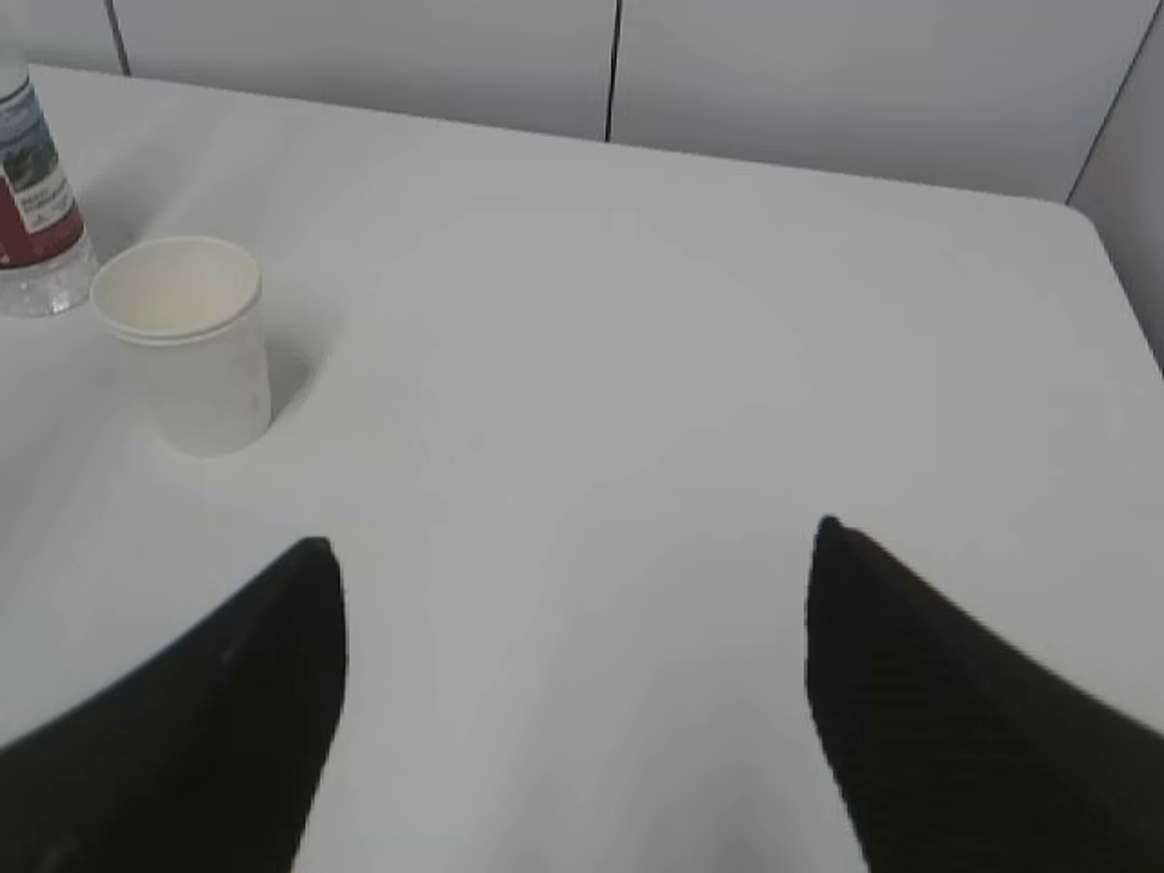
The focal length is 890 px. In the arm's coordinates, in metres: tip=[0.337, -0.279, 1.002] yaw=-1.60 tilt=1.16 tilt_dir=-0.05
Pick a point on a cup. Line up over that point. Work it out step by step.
Cup: pixel (175, 299)
Where the gripper would land: below the image
Error right in the image ≈ -0.181 m
Error up in the image ≈ 0.279 m
Image right, in the arm's axes = (cos(yaw), sin(yaw)) = (cos(-1.60), sin(-1.60)) = (-0.029, -1.000)
Image up, in the arm's axes = (-sin(yaw), cos(yaw)) = (1.000, -0.029)
Move = error right × image right + error up × image up = -0.181 × (-0.029, -1.000) + 0.279 × (1.000, -0.029) = (0.284, 0.173) m
Goal = tip + move = (0.337, -0.279) + (0.284, 0.173) = (0.621, -0.106) m
Distance to move = √(0.284² + 0.173²) = 0.333 m
Already lined up (within 0.02 m)? 0.333 ≥ 0.02, so no
